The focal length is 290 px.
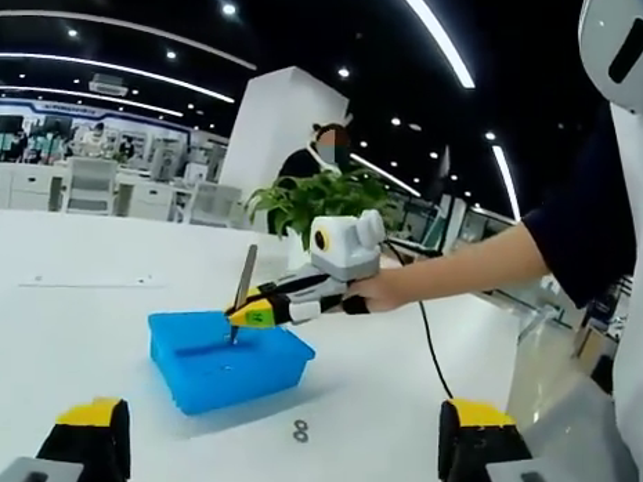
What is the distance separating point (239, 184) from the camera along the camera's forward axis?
3566mm

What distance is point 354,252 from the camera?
12.56 inches

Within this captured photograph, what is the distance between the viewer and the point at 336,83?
3.707m

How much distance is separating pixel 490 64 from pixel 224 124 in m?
4.938

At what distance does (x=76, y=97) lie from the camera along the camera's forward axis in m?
3.741

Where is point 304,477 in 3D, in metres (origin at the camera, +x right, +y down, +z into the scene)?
(-0.007, 0.201, 0.190)

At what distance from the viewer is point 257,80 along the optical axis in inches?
144.15

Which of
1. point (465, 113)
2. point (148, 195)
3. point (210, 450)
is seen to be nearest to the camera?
point (210, 450)

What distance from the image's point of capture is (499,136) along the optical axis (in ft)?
11.486

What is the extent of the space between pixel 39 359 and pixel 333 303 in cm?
33.9

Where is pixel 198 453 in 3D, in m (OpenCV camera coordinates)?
(-0.097, 0.175, 0.178)

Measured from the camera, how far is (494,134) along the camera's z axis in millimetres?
3497

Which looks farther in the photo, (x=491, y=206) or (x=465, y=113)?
(x=491, y=206)

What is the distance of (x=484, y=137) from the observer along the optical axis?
3718mm

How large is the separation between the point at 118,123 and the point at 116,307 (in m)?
5.998

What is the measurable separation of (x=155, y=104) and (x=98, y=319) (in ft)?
20.011

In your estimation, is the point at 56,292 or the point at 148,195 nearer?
the point at 56,292

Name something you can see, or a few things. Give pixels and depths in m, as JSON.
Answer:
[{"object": "potted plant", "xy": [318, 202], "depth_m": 0.698}]
